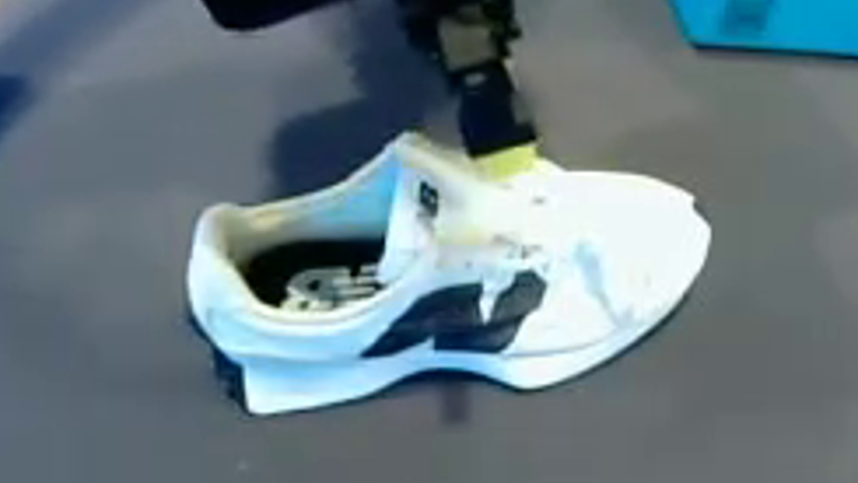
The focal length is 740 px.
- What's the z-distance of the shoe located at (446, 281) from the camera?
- 34.7 cm or so.
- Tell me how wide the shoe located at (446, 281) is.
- About 12.6 cm across.
